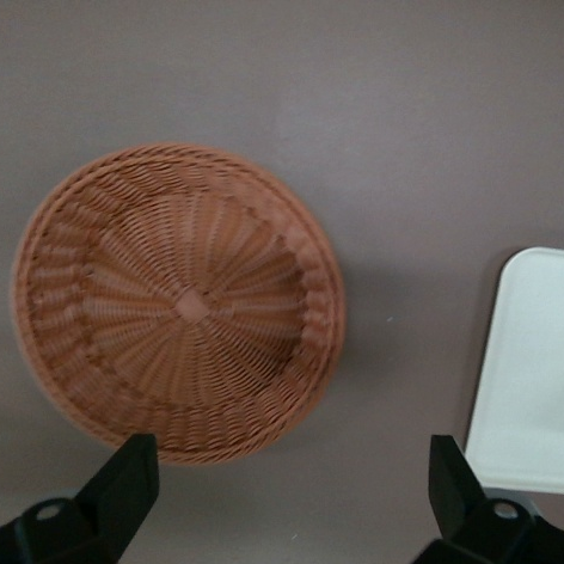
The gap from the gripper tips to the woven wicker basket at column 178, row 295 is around 0.323 metres.
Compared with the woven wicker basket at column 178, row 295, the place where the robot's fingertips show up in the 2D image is lower.
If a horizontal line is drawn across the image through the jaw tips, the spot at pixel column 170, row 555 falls below it.
